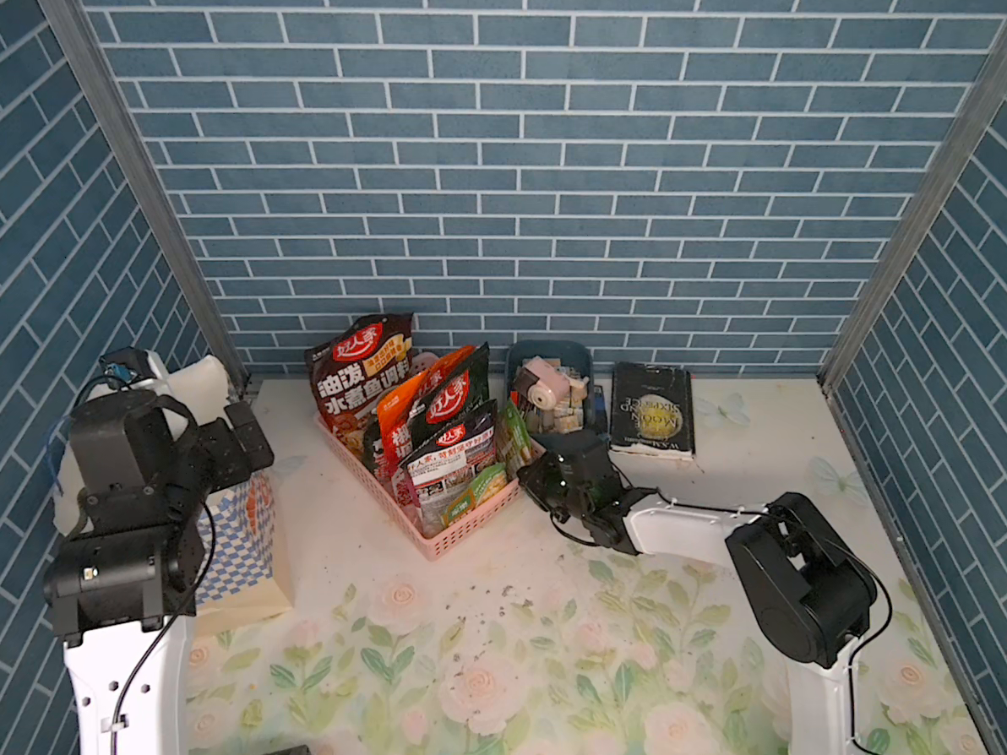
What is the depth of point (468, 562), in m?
0.982
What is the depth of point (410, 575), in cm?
96.9
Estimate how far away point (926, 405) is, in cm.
99.9
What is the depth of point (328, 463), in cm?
110.7
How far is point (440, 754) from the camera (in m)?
0.806
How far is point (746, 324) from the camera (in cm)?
118.5
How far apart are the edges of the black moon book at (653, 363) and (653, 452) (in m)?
0.209
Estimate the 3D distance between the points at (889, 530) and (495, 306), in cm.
80.2
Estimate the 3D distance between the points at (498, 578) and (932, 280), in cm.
83.3
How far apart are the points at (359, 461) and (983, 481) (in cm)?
92.0
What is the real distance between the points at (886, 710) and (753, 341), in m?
0.671
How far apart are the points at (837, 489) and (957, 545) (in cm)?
20.0
